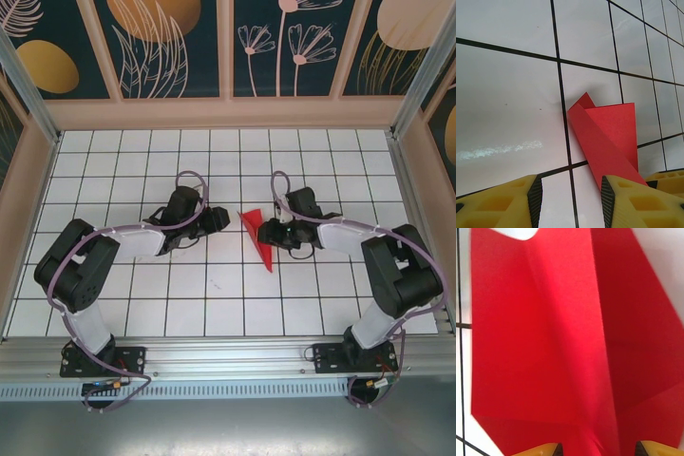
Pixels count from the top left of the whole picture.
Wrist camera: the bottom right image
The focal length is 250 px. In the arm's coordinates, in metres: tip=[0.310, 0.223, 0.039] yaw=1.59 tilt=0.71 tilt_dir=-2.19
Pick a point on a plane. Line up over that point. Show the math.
Plane: pixel (551, 337)
Going straight down, the gripper lands at: (630, 434)
Error right in the image ≈ -0.046 m
Error up in the image ≈ 0.047 m
Image right, in the arm's axes = (cos(yaw), sin(yaw)) = (cos(1.59), sin(1.59)) = (-0.019, 1.000)
Image up, in the arm's axes = (-sin(yaw), cos(yaw)) = (-1.000, -0.019)
Move = error right × image right + error up × image up = -0.046 × (-0.019, 1.000) + 0.047 × (-1.000, -0.019) = (-0.046, -0.047) m
Target = tip + move = (0.310, 0.223) + (-0.046, -0.047) = (0.264, 0.176) m
Distance to move = √((-0.046)² + (-0.047)²) = 0.066 m
Already lined up (within 0.02 m)? 0.066 ≥ 0.02, so no
